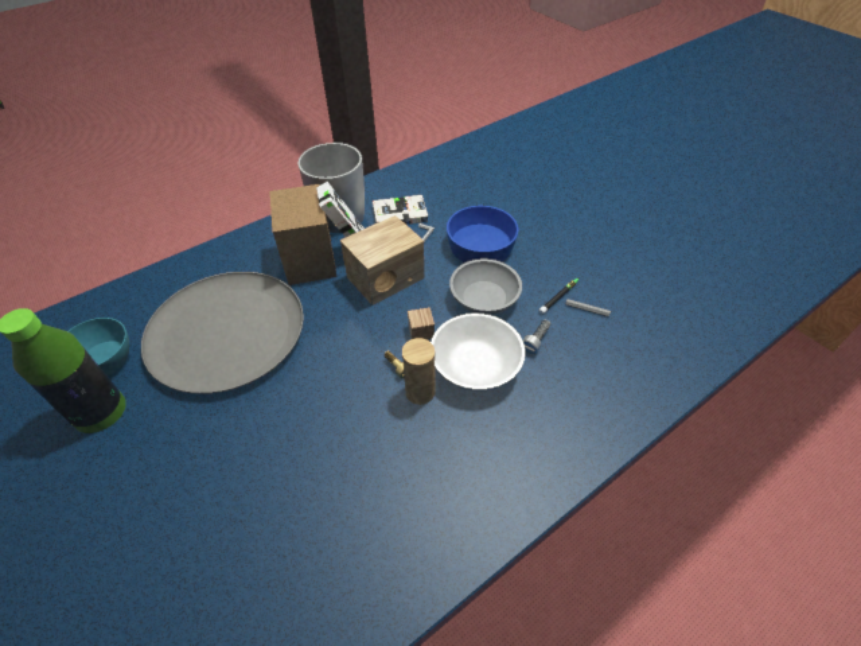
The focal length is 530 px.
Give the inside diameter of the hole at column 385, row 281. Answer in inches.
roughly 1.4 in
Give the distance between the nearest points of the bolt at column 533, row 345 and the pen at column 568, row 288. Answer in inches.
roughly 0.8 in
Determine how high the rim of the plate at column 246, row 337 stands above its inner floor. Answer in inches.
roughly 0.5 in
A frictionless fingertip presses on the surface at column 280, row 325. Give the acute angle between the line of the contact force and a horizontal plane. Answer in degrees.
roughly 90°
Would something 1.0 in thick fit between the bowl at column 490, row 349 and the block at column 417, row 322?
no
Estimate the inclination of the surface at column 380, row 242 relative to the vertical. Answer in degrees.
roughly 90°
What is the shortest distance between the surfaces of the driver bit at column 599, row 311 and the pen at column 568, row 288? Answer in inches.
roughly 0.3 in
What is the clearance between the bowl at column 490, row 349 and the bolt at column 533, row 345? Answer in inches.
roughly 0.5 in
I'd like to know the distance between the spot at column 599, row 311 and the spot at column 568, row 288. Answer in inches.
roughly 2.1 in
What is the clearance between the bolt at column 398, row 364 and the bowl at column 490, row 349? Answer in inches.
roughly 1.1 in
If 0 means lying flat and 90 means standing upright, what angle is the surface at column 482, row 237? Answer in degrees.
roughly 0°
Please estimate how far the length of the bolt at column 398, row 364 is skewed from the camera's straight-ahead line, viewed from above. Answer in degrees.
roughly 40°
